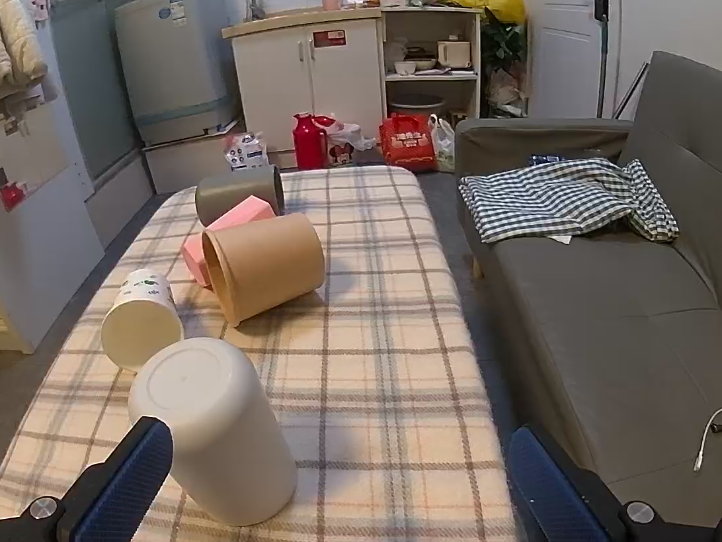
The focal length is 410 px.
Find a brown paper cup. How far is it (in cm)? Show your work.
Position in the image: (260, 265)
Opposite edges: (257, 222), (275, 307)
Span in the image = √((275 - 257)² + (307 - 222)²) = 87 px
Real span ≈ 7.2 cm
Distance = focal length · real span / span in the image = 410 · 7.2 / 87 = 33.9 cm
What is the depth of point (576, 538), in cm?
6.5
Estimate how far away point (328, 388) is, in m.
0.294
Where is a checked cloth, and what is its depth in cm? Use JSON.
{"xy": [576, 196], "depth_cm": 80.2}
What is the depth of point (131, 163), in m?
1.760
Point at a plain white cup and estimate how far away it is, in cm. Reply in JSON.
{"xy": [235, 462], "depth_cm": 17.7}
